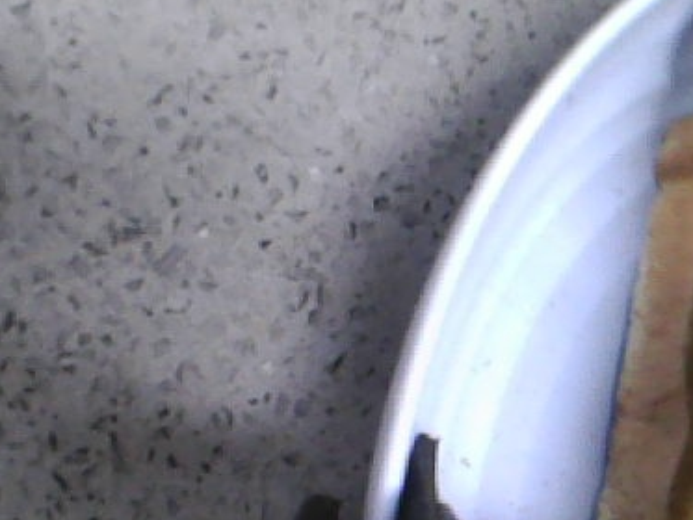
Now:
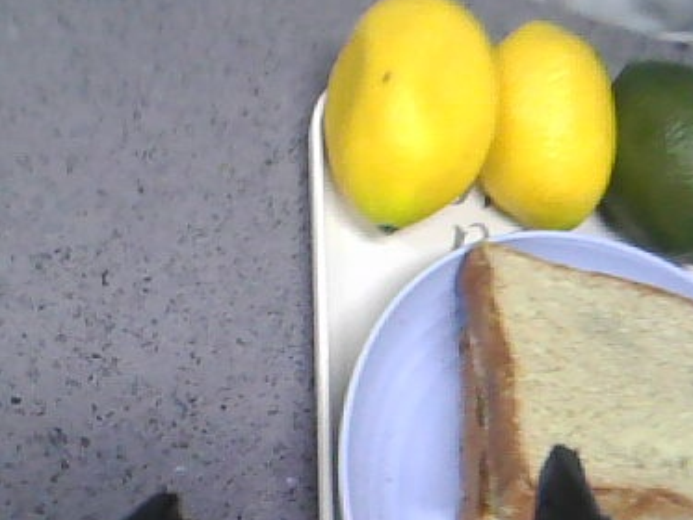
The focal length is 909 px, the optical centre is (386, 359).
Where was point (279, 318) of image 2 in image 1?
out of view
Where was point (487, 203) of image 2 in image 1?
out of view
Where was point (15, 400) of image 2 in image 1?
out of view
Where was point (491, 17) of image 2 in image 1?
out of view
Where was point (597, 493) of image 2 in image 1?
out of view
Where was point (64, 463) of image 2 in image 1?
out of view
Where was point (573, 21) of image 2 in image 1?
out of view
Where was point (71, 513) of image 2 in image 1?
out of view
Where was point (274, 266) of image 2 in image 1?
out of view
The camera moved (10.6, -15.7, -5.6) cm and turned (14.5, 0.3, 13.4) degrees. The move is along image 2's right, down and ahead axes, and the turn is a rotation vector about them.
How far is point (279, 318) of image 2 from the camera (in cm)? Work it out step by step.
Match in image 1: out of view, so can't triangulate
Estimated depth ≈ 32.9 cm
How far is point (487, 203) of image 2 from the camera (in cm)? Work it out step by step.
Match in image 1: out of view, so can't triangulate
Estimated depth ≈ 38.3 cm
